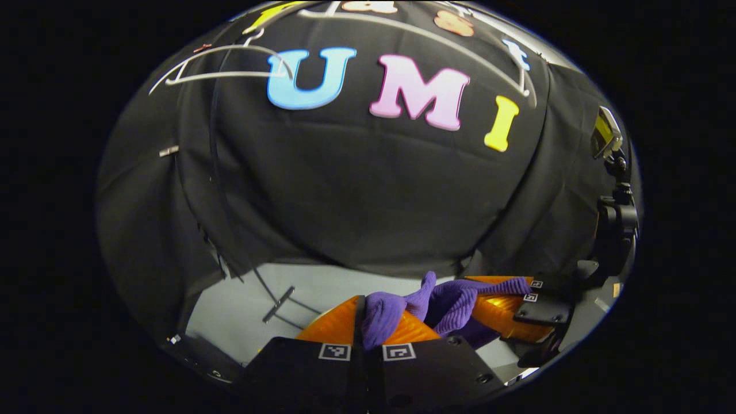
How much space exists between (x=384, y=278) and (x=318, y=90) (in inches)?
41.43

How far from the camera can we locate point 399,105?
529mm

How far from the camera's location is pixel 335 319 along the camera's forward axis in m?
0.09

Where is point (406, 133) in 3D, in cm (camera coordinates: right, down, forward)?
(13.9, -30.2, 58.3)

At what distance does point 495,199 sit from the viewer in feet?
2.57

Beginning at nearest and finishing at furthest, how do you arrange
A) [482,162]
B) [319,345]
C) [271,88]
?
[319,345]
[271,88]
[482,162]

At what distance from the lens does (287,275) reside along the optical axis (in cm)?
91.4

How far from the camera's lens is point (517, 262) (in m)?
0.73

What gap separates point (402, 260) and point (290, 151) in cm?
83.4

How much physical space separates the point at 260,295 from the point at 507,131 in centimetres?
155.2

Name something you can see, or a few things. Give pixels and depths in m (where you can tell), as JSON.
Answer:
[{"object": "black cloth wall", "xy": [356, 190], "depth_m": 0.706}, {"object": "purple garment", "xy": [397, 308]}, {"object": "pale grey floor", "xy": [253, 299], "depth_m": 0.762}, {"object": "stand", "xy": [623, 191]}]

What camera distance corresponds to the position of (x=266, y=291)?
0.82 m

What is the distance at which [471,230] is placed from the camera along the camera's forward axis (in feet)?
2.92

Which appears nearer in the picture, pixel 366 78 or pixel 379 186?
pixel 366 78

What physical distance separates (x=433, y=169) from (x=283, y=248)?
0.84 metres

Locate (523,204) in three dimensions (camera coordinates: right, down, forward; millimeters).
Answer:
(900, -35, 773)

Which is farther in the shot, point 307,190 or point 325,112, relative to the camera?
point 307,190

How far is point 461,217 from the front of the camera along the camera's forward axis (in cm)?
82.3
